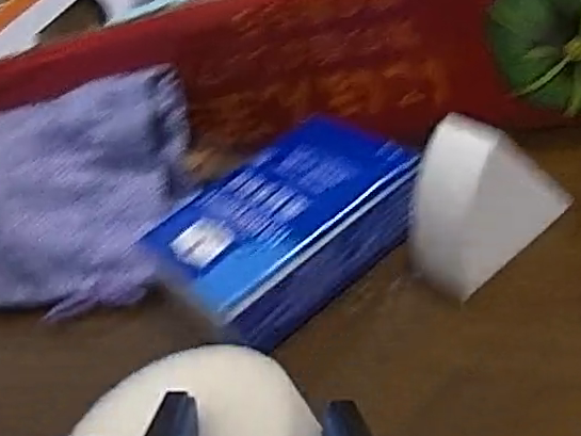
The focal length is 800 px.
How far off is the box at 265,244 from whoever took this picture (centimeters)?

Looks like 21.5 cm.

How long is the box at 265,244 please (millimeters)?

It's 76 mm long.

